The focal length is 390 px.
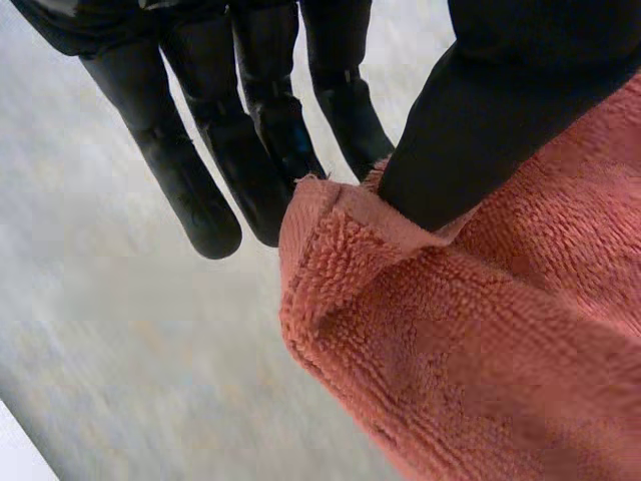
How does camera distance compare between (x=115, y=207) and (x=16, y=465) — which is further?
(x=115, y=207)

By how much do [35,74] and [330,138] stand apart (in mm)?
553

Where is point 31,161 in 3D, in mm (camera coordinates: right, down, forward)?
(-504, -143, 676)

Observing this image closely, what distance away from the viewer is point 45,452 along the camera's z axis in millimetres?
587

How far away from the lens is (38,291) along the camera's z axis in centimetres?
63.1

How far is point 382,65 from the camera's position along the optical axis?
801 mm

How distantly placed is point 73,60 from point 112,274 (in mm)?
421

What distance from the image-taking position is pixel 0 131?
681 millimetres

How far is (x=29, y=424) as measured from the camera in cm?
59.1

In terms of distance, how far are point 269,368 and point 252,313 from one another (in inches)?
3.72

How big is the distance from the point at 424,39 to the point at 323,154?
0.347m

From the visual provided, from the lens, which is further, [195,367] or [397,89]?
[397,89]

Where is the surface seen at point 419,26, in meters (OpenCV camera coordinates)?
(0.208, -0.463, 0.831)

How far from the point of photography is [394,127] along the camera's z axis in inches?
30.17

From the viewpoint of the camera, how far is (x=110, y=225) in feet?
2.198

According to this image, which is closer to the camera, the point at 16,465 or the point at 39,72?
the point at 16,465

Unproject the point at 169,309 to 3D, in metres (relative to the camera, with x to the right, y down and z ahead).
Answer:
(-0.252, 0.108, 0.651)

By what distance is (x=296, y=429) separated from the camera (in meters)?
0.620

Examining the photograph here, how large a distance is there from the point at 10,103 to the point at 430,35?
2.683ft

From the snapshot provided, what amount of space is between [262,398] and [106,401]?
0.797ft

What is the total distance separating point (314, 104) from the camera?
2.522 ft
